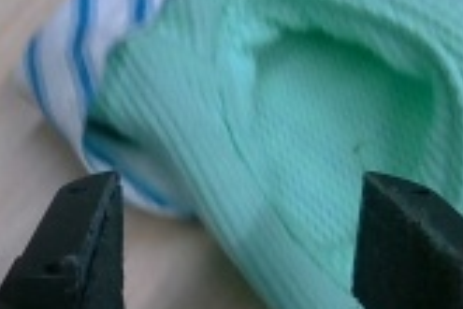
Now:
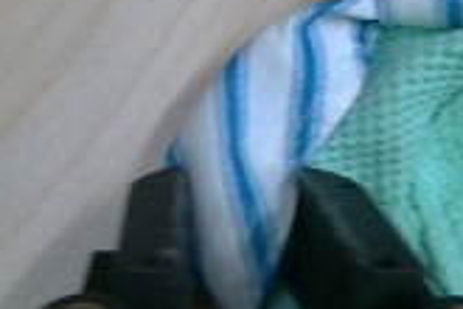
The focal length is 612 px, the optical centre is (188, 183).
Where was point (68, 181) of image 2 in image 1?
out of view
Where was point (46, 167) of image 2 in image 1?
out of view
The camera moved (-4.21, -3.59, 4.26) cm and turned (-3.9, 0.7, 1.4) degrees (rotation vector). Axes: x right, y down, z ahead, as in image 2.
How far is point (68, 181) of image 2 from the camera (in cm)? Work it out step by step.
Same point in image 1: out of view, so can't triangulate
Depth ~ 11.9 cm
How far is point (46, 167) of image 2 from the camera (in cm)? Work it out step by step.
Same point in image 1: out of view, so can't triangulate
Depth ~ 11.9 cm
